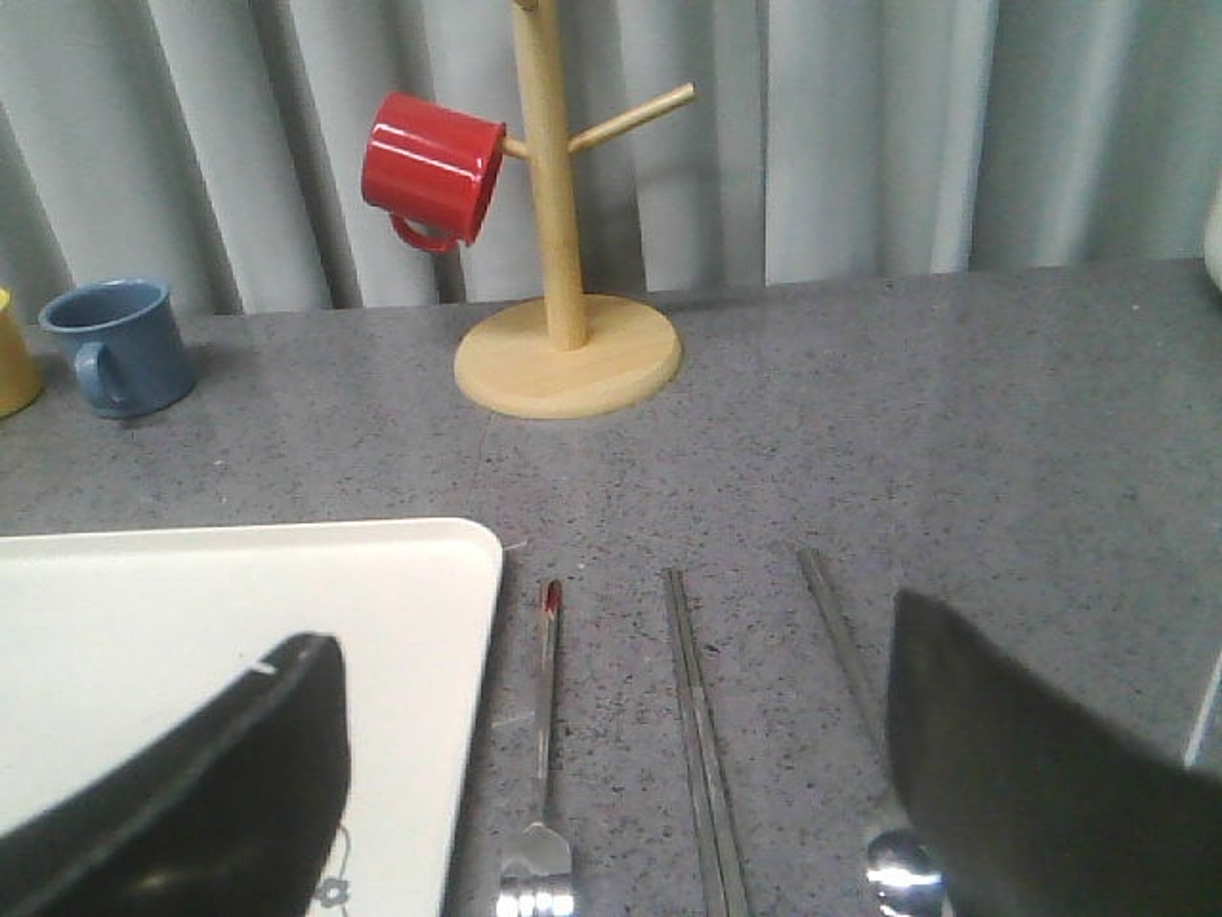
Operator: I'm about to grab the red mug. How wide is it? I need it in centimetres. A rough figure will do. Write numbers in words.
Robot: Seven centimetres
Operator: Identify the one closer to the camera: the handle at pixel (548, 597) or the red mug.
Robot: The handle
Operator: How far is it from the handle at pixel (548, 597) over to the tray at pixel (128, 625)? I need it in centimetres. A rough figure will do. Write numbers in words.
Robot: Nineteen centimetres
